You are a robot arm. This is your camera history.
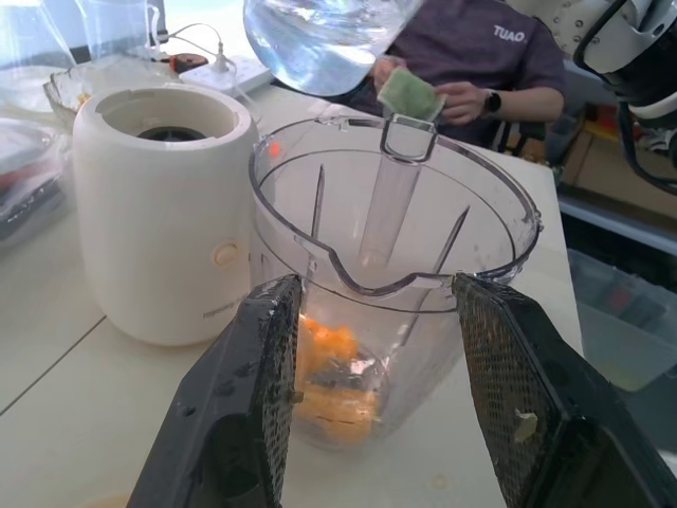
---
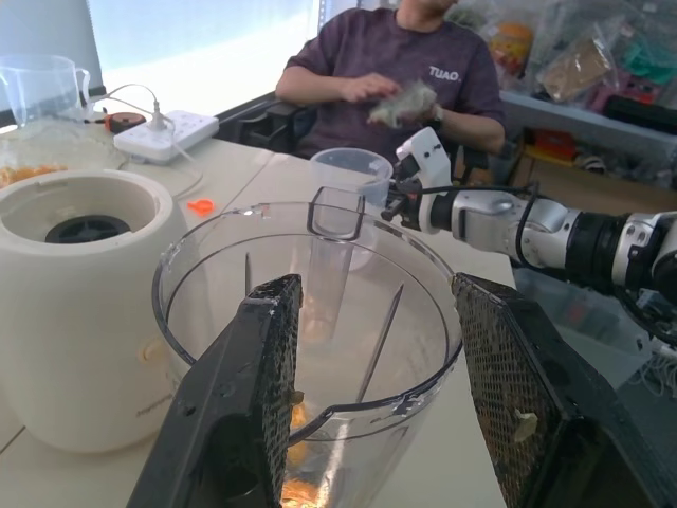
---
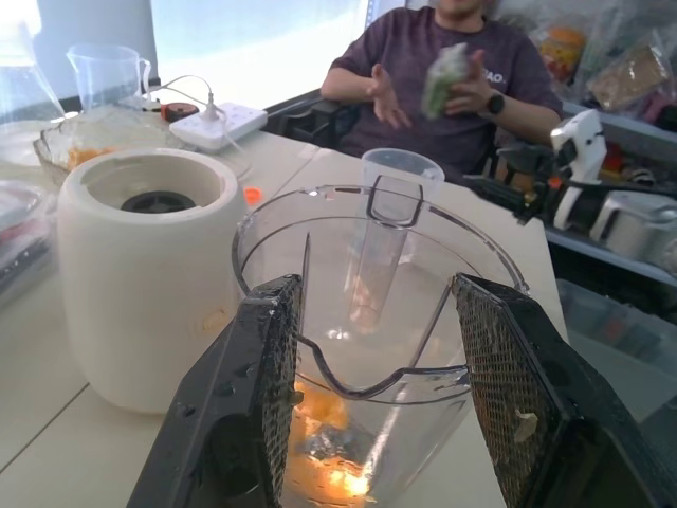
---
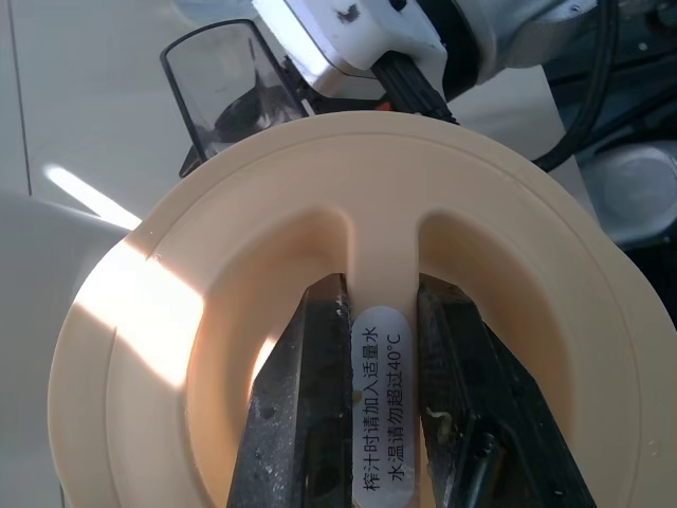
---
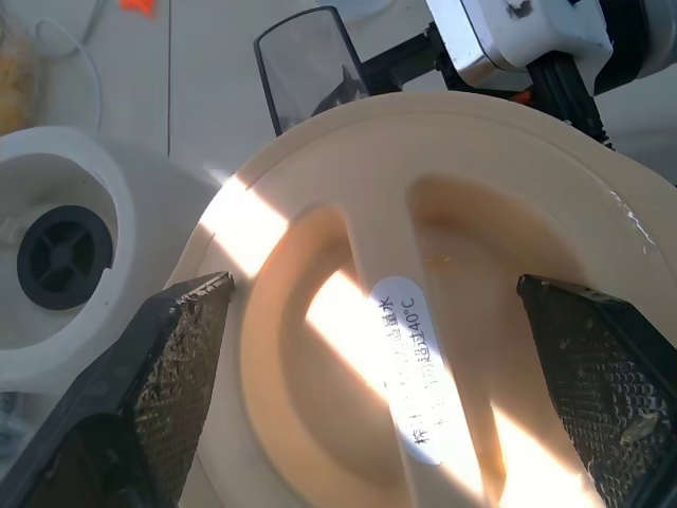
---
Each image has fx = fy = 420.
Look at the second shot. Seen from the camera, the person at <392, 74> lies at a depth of 1.03 m.
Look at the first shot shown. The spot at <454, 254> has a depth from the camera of 0.24 m.
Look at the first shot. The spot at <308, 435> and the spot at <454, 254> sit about 0.15 m from each other.
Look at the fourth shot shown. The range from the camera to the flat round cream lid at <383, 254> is 0.09 m.
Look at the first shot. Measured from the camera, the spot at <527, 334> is 0.07 m away.
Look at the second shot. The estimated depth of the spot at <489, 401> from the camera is 0.08 m.
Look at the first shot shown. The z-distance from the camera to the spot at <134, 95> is 0.28 m.
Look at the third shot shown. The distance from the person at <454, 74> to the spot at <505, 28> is 0.30 m.
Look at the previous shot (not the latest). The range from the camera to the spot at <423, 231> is 0.10 m.
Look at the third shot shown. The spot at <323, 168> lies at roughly 0.70 m from the camera.
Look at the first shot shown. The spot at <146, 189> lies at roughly 0.24 m from the camera.
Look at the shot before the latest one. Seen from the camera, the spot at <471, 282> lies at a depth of 0.11 m.
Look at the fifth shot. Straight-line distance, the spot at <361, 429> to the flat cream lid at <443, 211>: 0.06 m.
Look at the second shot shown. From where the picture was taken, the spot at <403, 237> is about 0.22 m away.
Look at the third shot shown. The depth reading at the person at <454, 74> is 0.85 m.
